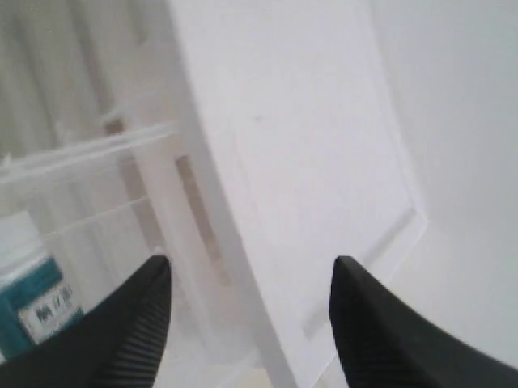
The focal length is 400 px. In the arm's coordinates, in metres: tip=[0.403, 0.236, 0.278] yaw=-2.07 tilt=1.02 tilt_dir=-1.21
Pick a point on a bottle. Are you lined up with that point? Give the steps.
Bottle: pixel (31, 301)
Going straight down, the gripper lands at: (76, 294)
Offset right in the image ≈ -0.022 m
Offset up in the image ≈ -0.004 m
Image right, in the arm's axes = (cos(yaw), sin(yaw)) = (cos(-2.07), sin(-2.07)) = (-0.479, -0.878)
Image up, in the arm's axes = (-sin(yaw), cos(yaw)) = (0.878, -0.479)
Move = offset right × image right + offset up × image up = -0.022 × (-0.479, -0.878) + (-0.004) × (0.878, -0.479) = (0.007, 0.021) m
Goal = tip + move = (0.403, 0.236) + (0.007, 0.021) = (0.410, 0.257) m
Length of the move = √(0.007² + 0.021²) = 0.022 m
Lined up (within 0.02 m)? 0.022 ≥ 0.02, so no
